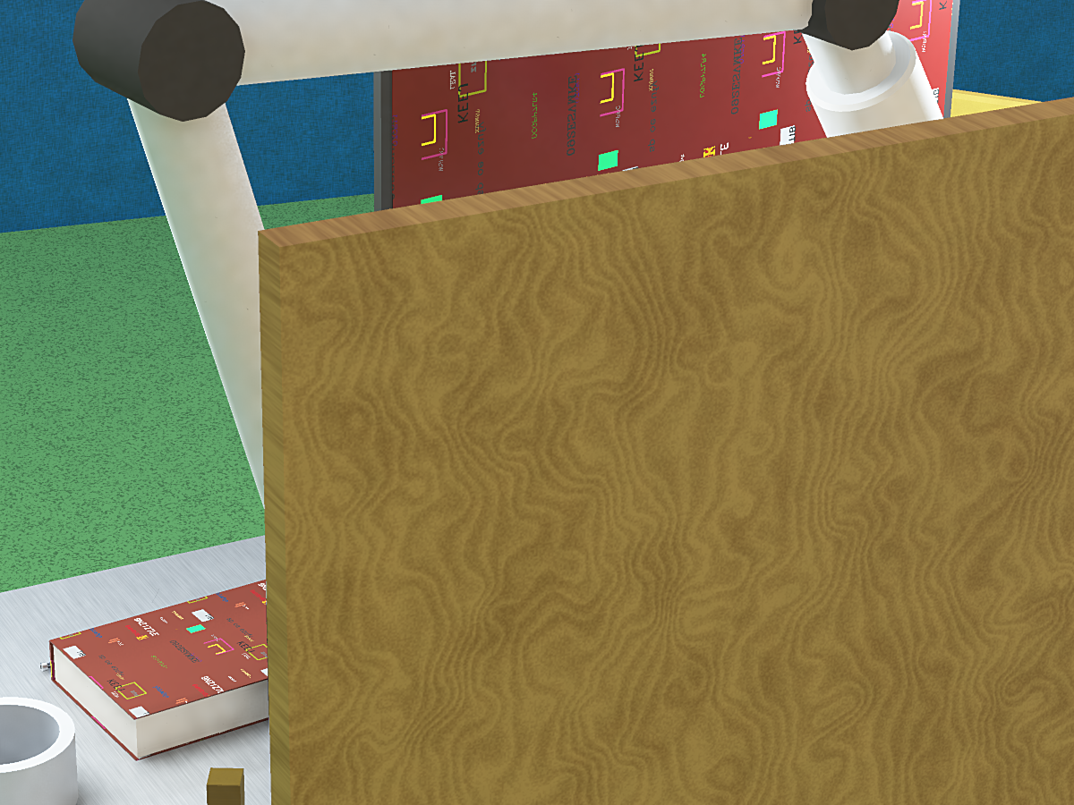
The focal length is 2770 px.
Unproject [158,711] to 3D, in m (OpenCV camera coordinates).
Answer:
(-0.249, 0.204, 1.827)

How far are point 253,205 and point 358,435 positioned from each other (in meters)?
0.45

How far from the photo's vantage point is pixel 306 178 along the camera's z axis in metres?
5.23

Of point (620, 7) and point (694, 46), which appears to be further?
point (694, 46)

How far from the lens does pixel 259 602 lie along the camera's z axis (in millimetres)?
1970

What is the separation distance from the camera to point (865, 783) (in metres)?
1.30

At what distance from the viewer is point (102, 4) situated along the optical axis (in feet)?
4.77

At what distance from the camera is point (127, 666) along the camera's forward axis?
1881 mm

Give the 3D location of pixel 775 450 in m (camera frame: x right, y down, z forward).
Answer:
(0.103, 0.021, 1.198)

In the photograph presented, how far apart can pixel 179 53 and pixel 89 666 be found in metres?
0.59

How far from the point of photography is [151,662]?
6.192 ft

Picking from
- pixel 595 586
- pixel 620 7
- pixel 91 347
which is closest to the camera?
pixel 595 586

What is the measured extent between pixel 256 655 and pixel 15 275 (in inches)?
121.10

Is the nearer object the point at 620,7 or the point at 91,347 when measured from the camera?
the point at 620,7

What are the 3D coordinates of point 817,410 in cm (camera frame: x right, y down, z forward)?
(12.2, 0.3, 120.1)

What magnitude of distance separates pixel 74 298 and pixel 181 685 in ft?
9.79

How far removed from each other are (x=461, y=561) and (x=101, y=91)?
157.80 inches

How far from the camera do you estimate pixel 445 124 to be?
6.065 ft

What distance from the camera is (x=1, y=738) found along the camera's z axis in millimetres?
1810

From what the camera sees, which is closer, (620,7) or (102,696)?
(620,7)

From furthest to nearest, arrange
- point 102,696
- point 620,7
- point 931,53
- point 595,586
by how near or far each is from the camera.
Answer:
point 931,53
point 102,696
point 620,7
point 595,586

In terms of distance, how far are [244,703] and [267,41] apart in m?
0.56

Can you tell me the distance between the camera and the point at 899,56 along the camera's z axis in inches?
69.55
